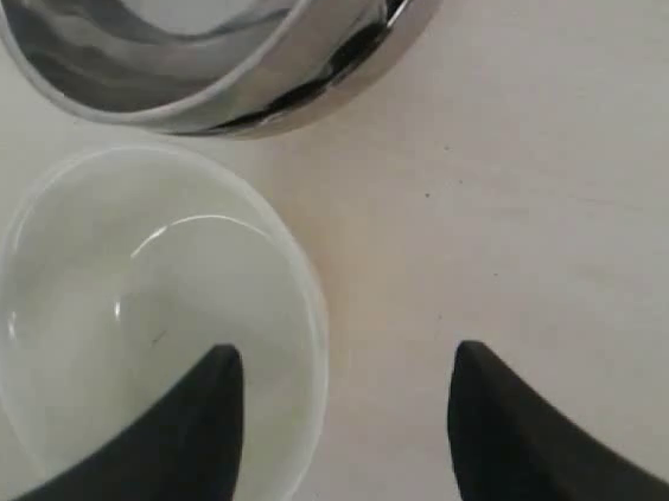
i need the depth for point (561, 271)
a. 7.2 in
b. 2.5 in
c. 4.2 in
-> a
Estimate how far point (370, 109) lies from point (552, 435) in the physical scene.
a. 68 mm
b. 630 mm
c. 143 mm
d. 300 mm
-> c
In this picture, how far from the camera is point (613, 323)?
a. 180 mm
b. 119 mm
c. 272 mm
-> a
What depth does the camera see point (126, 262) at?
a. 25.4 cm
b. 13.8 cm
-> a
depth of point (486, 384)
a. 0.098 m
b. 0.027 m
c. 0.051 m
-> a
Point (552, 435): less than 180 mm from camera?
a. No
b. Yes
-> b
